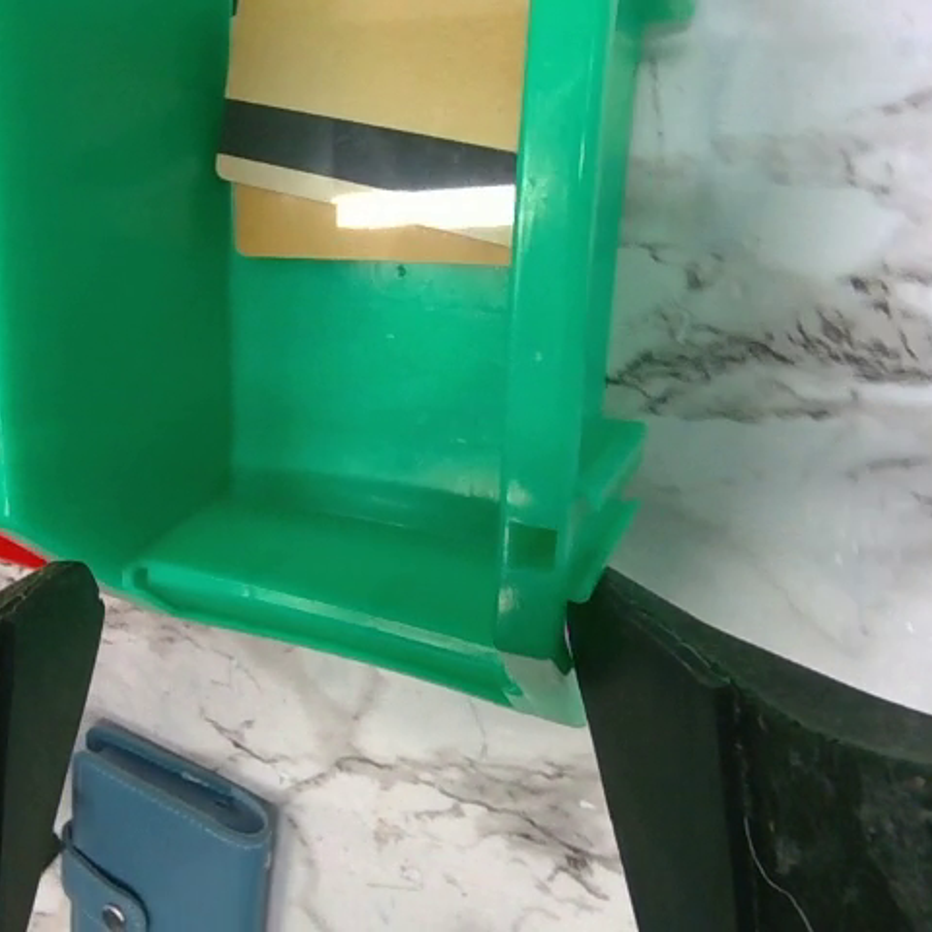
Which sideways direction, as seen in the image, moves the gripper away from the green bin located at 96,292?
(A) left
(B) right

B

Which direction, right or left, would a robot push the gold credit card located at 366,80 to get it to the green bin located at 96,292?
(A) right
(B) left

B

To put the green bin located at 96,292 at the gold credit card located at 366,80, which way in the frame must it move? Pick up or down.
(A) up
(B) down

A

